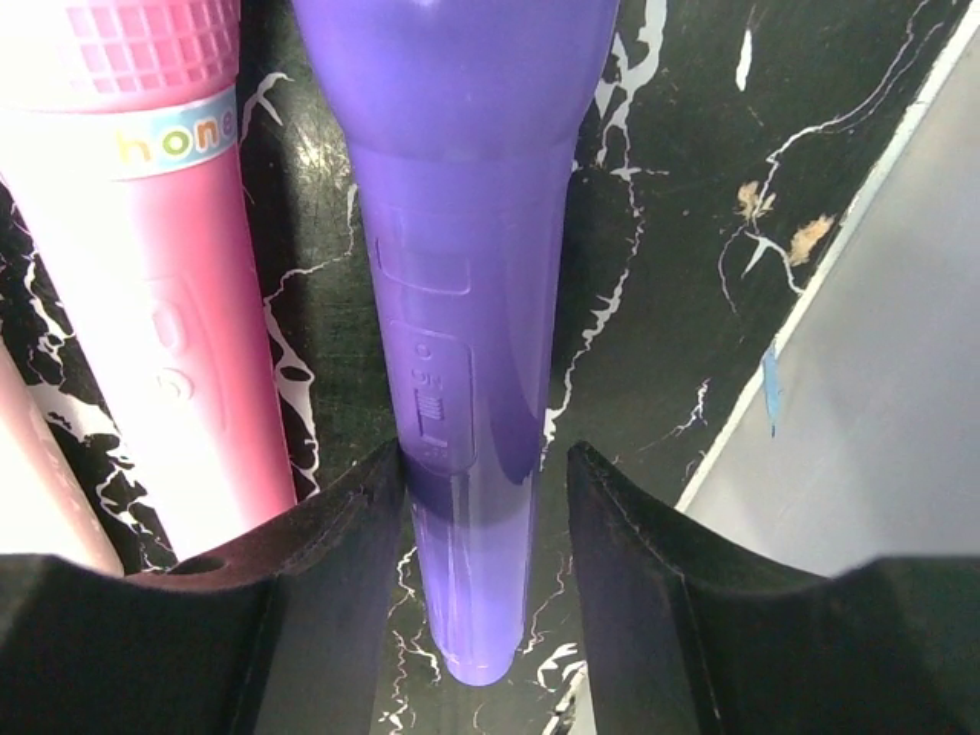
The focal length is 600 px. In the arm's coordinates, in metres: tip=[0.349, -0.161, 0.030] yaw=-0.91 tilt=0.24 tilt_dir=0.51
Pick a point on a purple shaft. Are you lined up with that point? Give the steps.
Purple shaft: pixel (461, 98)
Where the gripper would land: (484, 453)
Gap right in the picture: about -0.004 m
Gap up in the picture: about 0.087 m
Picture right, in the arm's axes = (cos(yaw), sin(yaw)) = (cos(-0.91), sin(-0.91)) = (0.614, -0.790)
Picture up, in the arm's axes = (-sin(yaw), cos(yaw)) = (0.790, 0.614)
Move = gap right * picture right + gap up * picture up = -0.004 * (0.614, -0.790) + 0.087 * (0.790, 0.614) = (0.066, 0.057) m
Goal = tip + move = (0.349, -0.161) + (0.066, 0.057) = (0.415, -0.104) m
Distance to move = sqrt(0.066^2 + 0.057^2) = 0.087 m
Lined up (within 0.02 m)? 0.087 >= 0.02, so no
